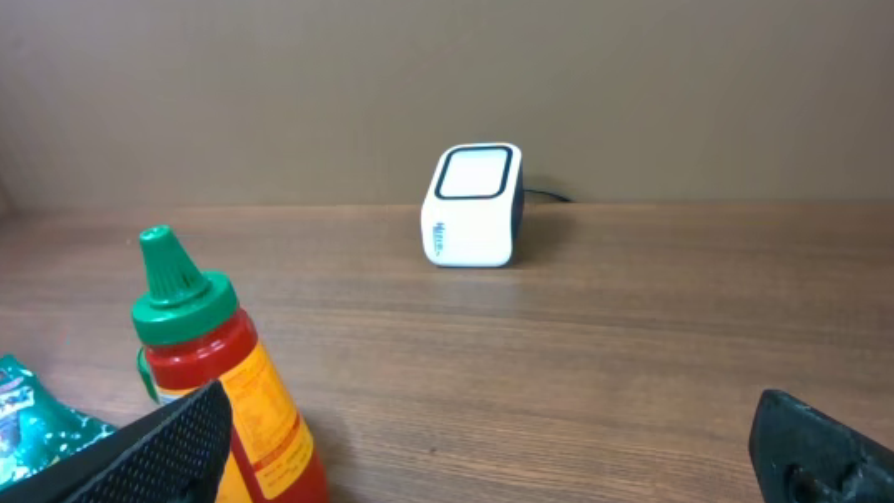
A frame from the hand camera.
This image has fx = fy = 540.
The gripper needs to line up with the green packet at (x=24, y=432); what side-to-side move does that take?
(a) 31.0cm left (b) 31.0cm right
(a) 31.0cm left

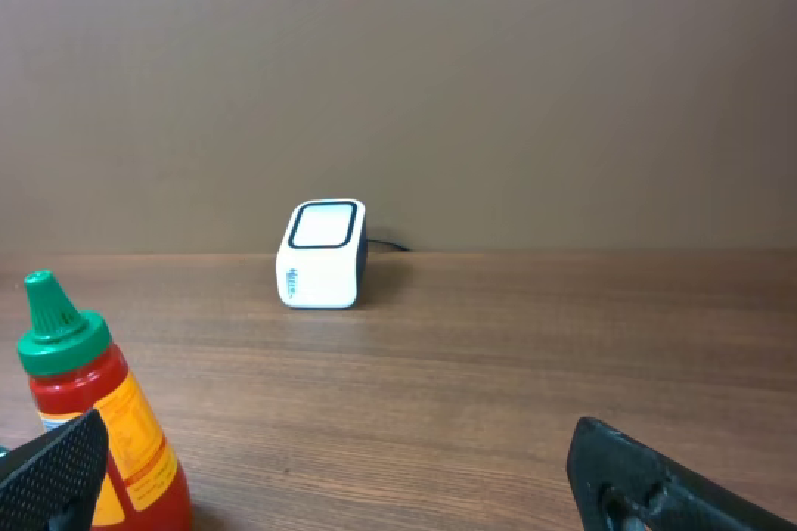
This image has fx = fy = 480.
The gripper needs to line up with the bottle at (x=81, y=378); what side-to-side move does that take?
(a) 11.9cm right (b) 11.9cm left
(b) 11.9cm left

